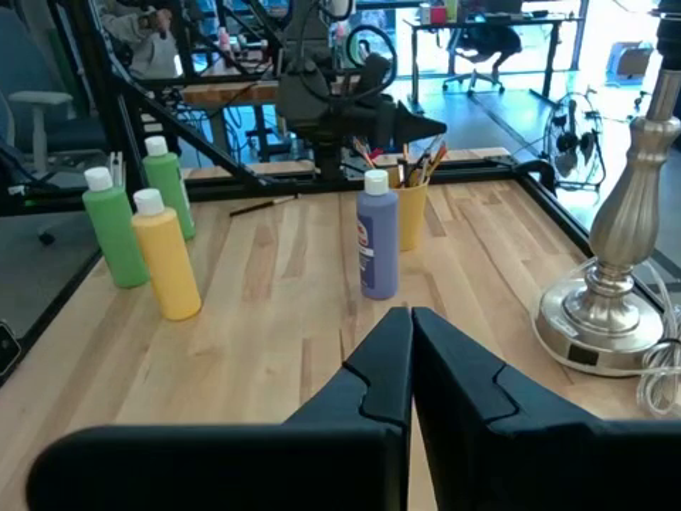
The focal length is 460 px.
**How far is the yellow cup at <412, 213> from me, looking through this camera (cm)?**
65.4

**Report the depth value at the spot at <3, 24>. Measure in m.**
2.289

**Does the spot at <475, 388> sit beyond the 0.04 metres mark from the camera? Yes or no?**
Yes

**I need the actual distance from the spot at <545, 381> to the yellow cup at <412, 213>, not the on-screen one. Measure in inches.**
11.6

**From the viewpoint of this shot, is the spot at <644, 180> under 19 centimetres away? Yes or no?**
No

